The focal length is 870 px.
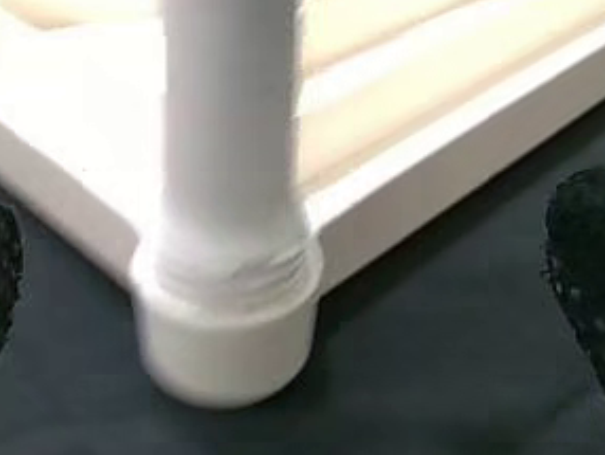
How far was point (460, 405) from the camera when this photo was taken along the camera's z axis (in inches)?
10.53

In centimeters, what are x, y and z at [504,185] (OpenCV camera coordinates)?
(7.9, -1.8, 35.1)

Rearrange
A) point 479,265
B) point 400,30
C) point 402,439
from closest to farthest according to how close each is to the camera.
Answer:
point 402,439 < point 479,265 < point 400,30

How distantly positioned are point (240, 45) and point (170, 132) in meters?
0.03

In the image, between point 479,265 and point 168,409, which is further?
point 479,265

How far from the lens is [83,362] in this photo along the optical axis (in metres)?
0.27

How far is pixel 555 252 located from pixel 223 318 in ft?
0.46

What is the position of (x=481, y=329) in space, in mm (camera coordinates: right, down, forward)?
(57, 32, 292)

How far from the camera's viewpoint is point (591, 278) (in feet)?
0.32

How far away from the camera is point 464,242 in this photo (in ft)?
1.06

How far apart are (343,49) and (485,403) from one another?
8.14 inches

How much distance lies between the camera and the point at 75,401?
26.0cm

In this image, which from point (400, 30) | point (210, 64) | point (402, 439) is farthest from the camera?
point (400, 30)

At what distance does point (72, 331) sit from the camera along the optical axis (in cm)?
28.0

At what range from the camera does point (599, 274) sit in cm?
9.5

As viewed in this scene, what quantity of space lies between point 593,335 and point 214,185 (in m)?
0.13

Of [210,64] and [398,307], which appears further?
[398,307]

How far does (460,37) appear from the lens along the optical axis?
379 millimetres

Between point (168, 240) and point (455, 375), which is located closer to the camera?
point (168, 240)

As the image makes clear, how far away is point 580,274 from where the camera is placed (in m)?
0.10

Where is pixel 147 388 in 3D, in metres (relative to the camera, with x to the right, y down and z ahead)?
(-0.048, 0.048, 0.265)

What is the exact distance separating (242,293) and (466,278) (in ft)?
0.35
